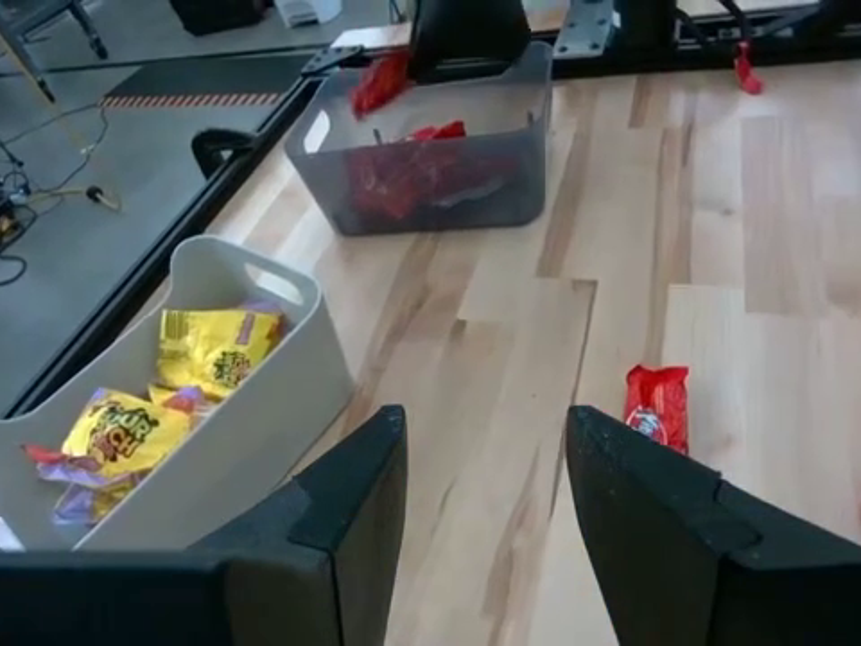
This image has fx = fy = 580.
Sideways bump of the red wrapper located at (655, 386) with the gripper: leading edge is left or right, camera view?

Right.

To shift a digital zoom from framing the yellow candy packet located at (217, 341) to framing the red wrapper, which horizontal direction must the view pan in the image, left or right?

Right.

Viewed in portrait after a clockwise quarter-turn, does the yellow candy packet located at (217, 341) lie toward the top or bottom?

Top.

